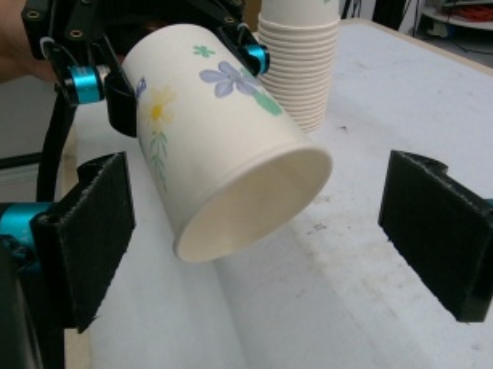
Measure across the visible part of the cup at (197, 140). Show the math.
Real size ≈ 5.5 cm
Edges: (145, 157), (286, 112)
Apparent size = √((286 − 145)² + (157 − 112)²) = 148 px
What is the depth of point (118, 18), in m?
0.182
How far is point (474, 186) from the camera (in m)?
0.281
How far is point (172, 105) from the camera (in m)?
0.125
